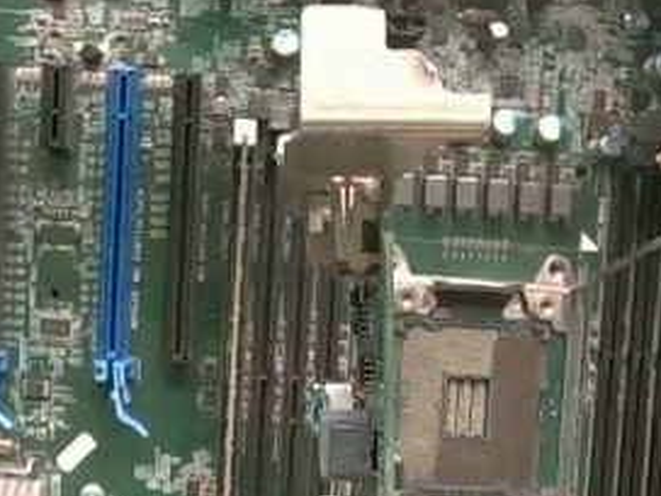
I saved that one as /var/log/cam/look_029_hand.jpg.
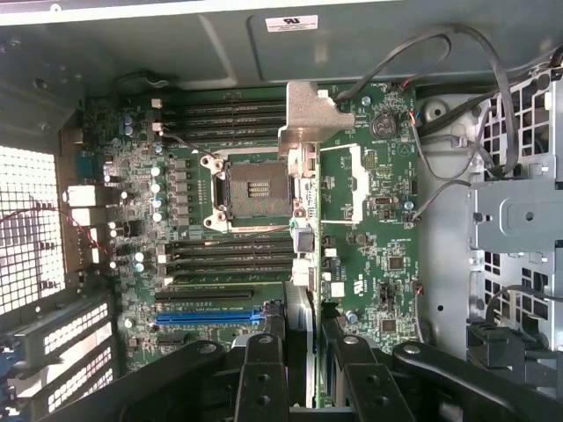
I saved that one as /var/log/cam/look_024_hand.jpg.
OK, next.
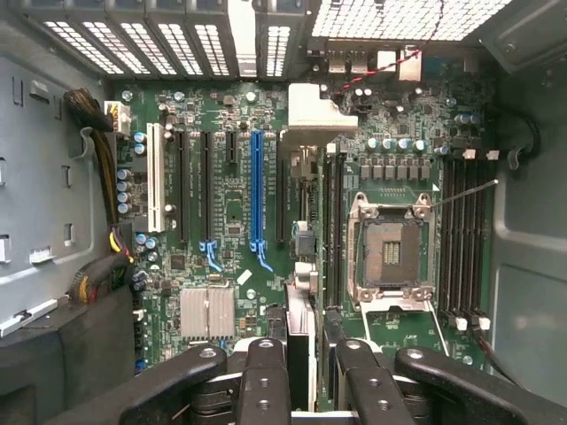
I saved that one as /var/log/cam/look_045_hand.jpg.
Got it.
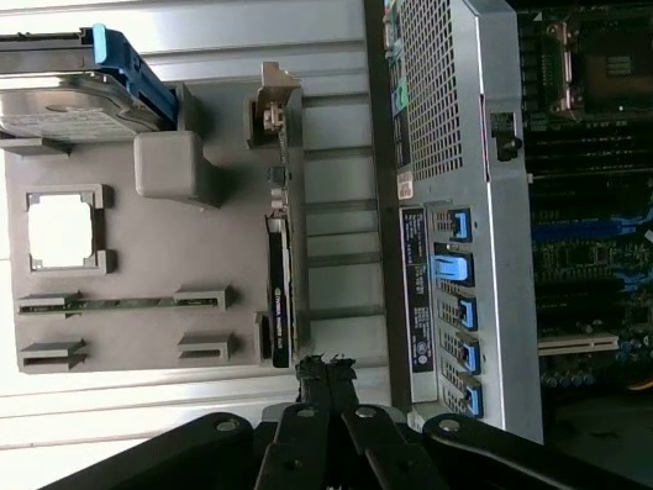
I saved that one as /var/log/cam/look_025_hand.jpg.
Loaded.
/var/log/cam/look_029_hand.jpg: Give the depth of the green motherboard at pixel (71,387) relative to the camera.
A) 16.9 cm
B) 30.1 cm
B)
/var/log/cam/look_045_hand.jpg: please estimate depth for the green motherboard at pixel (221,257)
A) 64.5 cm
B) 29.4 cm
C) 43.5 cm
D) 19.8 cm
B)
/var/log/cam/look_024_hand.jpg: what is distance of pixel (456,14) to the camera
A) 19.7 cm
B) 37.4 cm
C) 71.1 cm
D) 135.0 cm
A)
